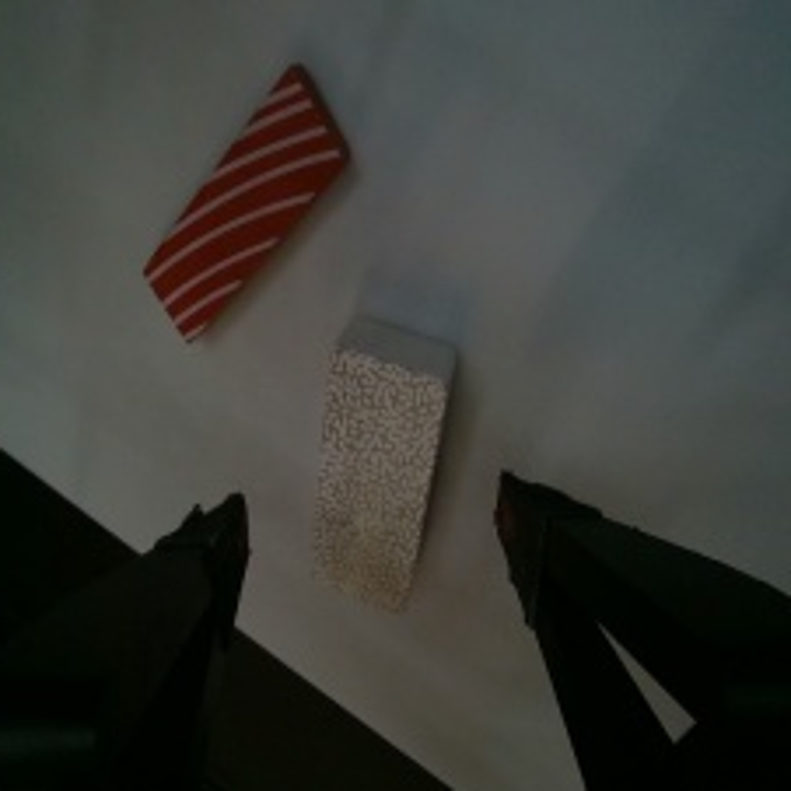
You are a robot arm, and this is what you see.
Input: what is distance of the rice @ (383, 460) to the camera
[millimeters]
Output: Approx. 179mm.
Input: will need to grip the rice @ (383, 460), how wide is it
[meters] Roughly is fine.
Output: Approx. 0.04m.
